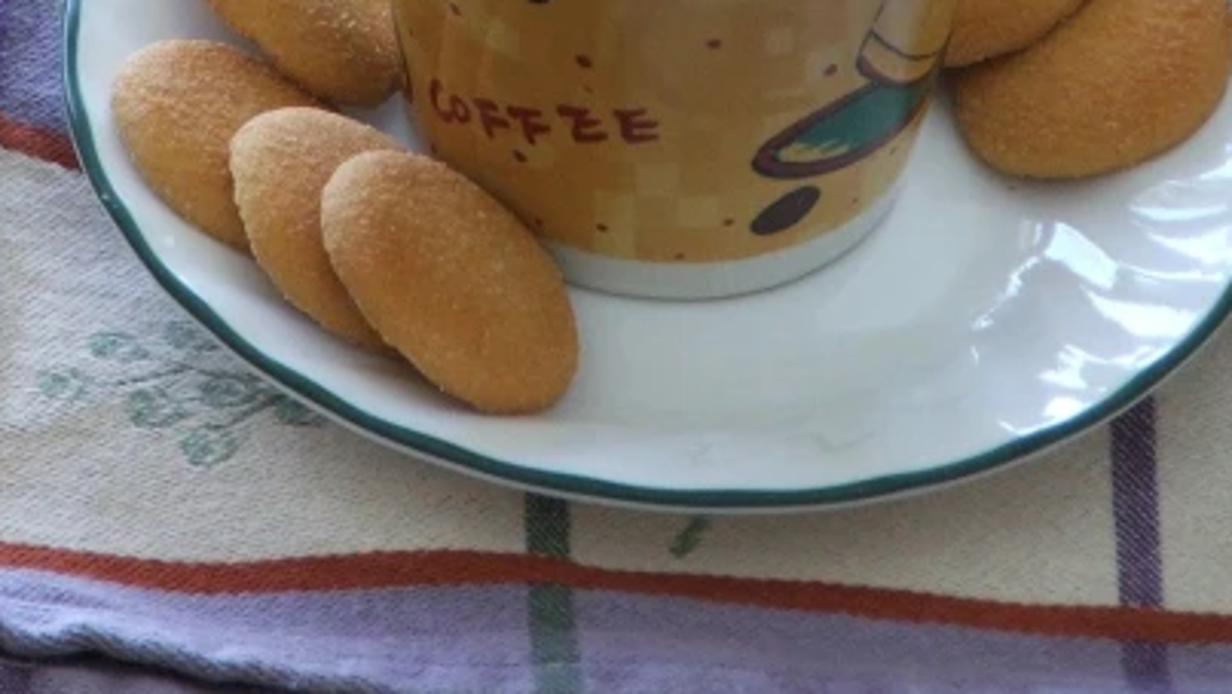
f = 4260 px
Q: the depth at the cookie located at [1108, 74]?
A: 0.541 m
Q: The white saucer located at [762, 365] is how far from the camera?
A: 0.529 m
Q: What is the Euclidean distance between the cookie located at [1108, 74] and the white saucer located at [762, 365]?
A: 0.059 m
